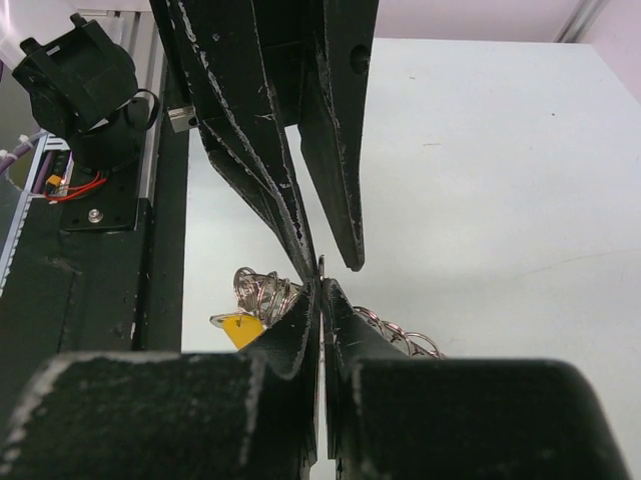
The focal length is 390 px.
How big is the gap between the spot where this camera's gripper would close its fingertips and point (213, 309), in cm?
25.0

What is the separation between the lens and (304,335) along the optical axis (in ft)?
0.30

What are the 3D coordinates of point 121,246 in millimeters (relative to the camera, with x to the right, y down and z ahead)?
(-205, 4, 393)

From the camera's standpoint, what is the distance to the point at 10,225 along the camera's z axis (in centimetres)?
39.4

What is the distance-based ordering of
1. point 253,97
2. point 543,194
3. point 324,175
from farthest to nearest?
point 543,194, point 324,175, point 253,97

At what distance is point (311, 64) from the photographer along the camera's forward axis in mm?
139

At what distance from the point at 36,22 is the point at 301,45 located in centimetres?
30.0

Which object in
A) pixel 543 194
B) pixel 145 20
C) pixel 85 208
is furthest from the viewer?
pixel 145 20

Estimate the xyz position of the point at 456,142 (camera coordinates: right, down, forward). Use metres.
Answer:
(0.178, -0.136, 0.529)

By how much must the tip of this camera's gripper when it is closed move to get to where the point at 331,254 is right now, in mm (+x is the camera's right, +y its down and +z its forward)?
(7, -4, 268)

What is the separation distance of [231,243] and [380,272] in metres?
0.16

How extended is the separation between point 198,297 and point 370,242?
18.7 centimetres

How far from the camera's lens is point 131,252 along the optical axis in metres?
0.39

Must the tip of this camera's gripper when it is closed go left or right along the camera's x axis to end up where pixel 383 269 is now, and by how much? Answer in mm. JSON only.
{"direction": "right", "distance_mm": 62}

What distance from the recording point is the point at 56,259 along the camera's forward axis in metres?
0.38

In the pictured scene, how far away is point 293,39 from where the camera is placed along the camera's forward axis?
141 millimetres

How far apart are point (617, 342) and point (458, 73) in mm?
435

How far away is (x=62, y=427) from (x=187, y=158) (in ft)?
1.56

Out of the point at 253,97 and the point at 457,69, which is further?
the point at 457,69

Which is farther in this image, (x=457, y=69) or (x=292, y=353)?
(x=457, y=69)

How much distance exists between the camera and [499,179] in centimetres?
50.2

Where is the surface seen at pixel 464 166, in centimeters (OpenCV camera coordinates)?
(18.1, -9.9, 50.7)

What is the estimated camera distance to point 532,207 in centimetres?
48.3

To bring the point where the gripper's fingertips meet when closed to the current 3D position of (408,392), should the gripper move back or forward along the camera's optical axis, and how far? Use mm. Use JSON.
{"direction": "back", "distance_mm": 117}

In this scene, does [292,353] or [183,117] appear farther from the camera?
[183,117]

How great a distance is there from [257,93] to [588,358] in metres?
0.42

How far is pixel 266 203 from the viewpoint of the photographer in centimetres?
16.7
